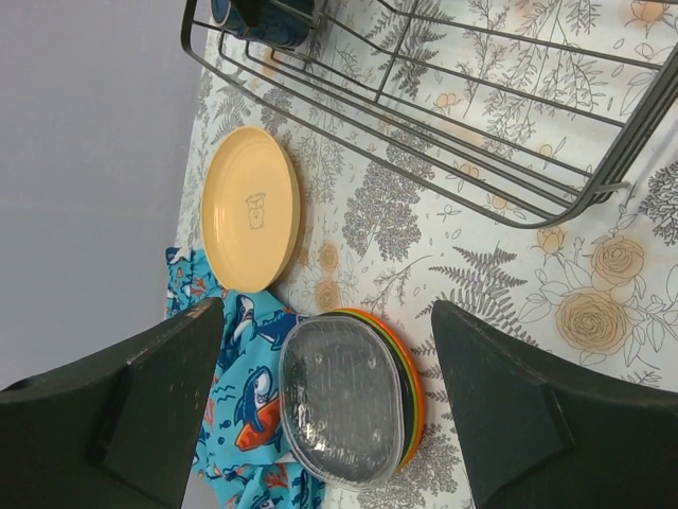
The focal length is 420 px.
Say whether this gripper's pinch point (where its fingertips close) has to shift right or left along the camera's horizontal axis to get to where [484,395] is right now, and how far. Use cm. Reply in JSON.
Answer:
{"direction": "right", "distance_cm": 3.9}

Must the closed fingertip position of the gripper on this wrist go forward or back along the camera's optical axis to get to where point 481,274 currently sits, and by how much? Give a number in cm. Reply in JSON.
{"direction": "forward", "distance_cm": 15.7}

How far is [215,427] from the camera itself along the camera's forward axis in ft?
1.459

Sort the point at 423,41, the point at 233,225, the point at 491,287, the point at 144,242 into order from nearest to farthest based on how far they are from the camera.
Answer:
1. the point at 491,287
2. the point at 423,41
3. the point at 233,225
4. the point at 144,242

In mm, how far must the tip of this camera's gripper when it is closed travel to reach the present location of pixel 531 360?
75

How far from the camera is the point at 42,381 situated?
2.95 inches

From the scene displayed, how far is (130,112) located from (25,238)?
22.7cm

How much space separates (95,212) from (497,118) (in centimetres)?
57.0

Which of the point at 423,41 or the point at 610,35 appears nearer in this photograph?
the point at 610,35

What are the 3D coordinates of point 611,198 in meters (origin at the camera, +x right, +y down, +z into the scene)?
(0.168, -0.036, 0.246)

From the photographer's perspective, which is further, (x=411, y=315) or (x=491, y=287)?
(x=411, y=315)

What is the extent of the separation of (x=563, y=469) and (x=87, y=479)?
8.0 centimetres

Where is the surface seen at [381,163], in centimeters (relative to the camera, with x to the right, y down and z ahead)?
(4.5, -8.4, 36.9)

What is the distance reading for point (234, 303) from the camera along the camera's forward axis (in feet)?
1.529

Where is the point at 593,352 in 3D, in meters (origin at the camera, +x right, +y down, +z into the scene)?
(0.163, 0.058, 0.255)

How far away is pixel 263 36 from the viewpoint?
38.6cm

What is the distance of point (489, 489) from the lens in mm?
98

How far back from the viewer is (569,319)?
10.40 inches

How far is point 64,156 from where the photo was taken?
56.3 centimetres

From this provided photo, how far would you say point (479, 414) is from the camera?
10.5 centimetres

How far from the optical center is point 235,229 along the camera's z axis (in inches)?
21.25

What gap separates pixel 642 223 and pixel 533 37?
141 millimetres

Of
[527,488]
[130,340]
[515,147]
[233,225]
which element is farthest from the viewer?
[233,225]

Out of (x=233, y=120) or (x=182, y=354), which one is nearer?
(x=182, y=354)

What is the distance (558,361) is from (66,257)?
68.5cm

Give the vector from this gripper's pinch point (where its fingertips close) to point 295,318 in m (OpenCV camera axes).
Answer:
(-0.035, 0.043, 0.273)

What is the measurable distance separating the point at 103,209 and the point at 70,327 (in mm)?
198
